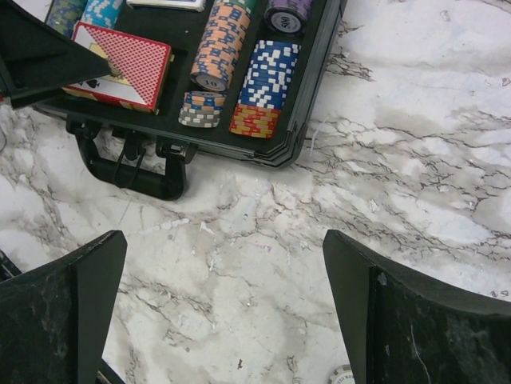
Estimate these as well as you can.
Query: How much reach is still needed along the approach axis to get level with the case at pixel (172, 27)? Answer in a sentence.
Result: Along the gripper's pointing direction, the case at pixel (172, 27) lies ahead of the fingertips by 0.261 meters.
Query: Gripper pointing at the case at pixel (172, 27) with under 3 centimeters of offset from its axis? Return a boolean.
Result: false
